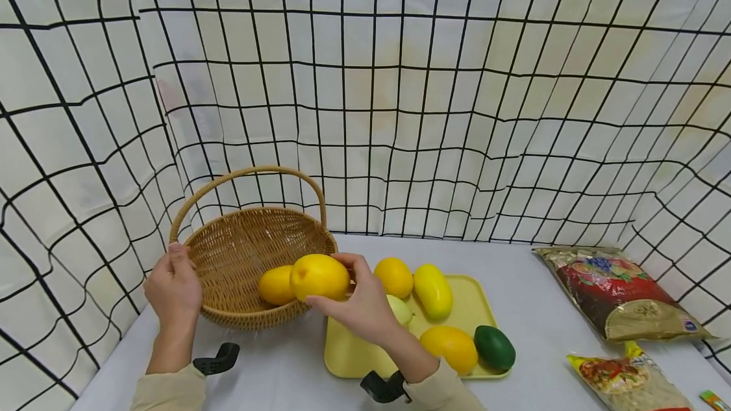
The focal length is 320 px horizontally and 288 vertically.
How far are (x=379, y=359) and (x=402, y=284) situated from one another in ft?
0.48

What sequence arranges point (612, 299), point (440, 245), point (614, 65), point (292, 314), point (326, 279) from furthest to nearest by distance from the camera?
point (440, 245)
point (612, 299)
point (614, 65)
point (292, 314)
point (326, 279)

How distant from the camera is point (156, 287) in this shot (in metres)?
0.43

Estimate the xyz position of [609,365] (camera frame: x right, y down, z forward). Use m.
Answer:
(0.374, 0.272, 0.492)

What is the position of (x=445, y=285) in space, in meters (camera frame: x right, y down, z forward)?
(0.150, 0.167, 0.602)

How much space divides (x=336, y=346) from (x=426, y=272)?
0.728ft

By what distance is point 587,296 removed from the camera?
0.63 m

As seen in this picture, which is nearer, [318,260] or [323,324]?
[318,260]

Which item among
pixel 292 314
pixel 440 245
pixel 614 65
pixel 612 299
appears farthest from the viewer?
pixel 440 245

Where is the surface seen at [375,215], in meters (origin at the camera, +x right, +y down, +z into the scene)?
(0.024, 0.025, 0.753)

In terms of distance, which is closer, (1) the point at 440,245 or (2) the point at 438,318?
(2) the point at 438,318

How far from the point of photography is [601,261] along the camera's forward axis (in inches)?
26.77

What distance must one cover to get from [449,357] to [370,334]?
173mm

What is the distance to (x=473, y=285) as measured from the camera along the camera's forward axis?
0.65m

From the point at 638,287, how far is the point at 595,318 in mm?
126

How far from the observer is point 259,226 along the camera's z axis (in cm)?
67.0

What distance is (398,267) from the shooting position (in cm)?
61.1

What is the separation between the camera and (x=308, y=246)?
0.67m

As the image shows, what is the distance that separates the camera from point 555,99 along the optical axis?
567 millimetres

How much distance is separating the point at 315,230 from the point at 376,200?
173 millimetres

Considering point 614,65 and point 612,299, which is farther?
point 612,299

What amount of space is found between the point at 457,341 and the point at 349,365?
17.3 cm

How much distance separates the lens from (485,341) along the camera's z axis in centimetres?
51.9
